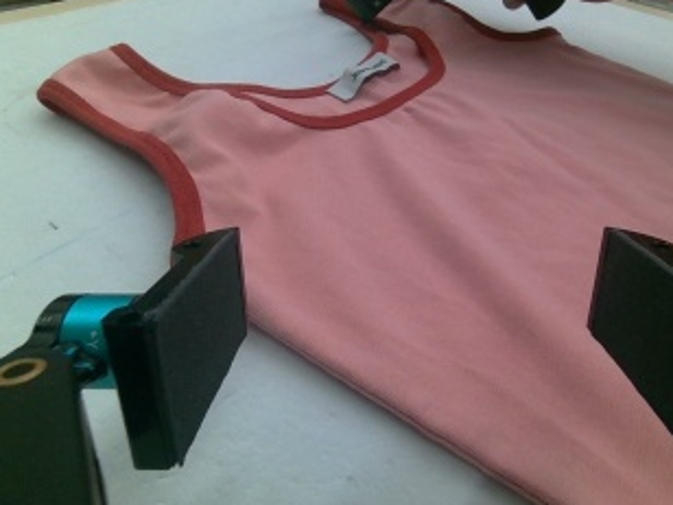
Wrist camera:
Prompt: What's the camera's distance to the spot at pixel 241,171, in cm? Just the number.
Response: 20.8

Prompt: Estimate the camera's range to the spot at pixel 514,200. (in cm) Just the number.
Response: 20.4

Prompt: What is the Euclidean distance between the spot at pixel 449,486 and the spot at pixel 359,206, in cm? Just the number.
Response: 11.2

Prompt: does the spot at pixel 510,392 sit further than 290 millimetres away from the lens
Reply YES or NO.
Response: NO.

